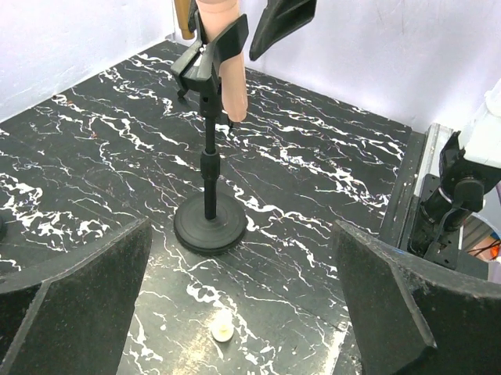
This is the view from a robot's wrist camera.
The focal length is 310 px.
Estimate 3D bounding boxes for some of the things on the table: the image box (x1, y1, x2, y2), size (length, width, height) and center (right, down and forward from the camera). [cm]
1. small white round object: [211, 310, 235, 343]; [3.8, 2.6, 1.6]; [-3.3, 16.6, 36.6] cm

